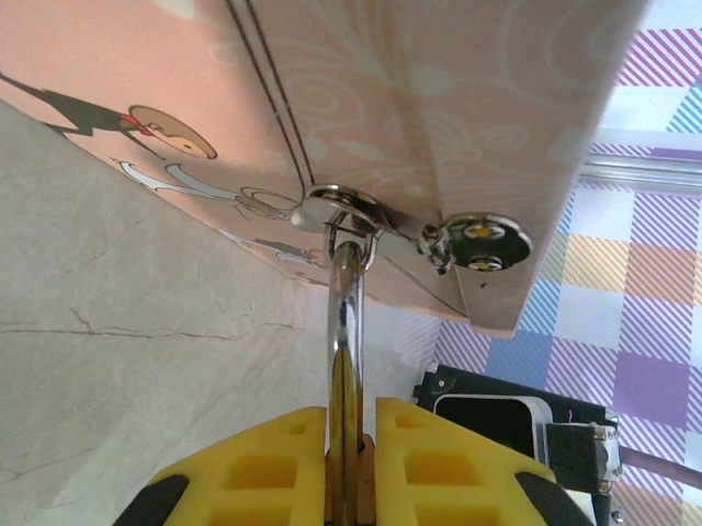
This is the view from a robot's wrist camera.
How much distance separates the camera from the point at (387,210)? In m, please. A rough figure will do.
I'd say 0.07 meters.
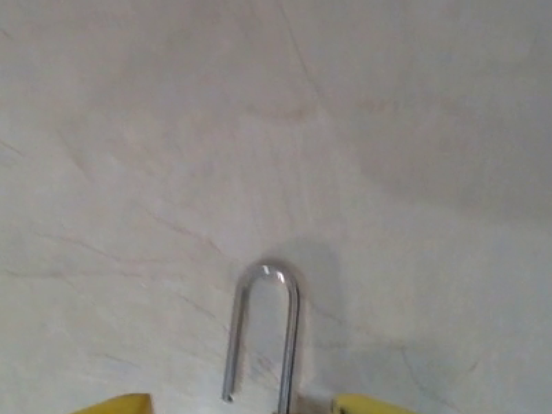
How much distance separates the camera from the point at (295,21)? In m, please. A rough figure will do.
I'd say 0.20 meters.
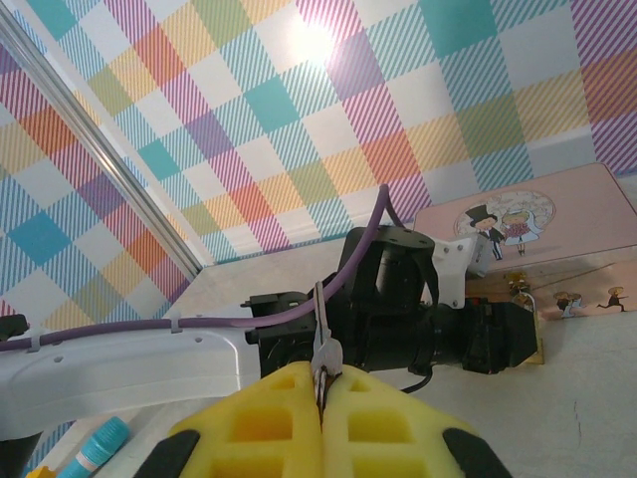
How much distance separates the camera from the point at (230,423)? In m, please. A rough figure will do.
I'd say 0.07 meters.
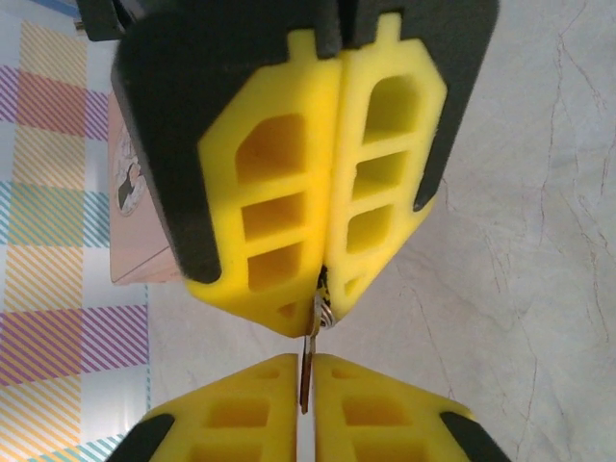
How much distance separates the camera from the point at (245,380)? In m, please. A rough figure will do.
I'd say 0.08 meters.
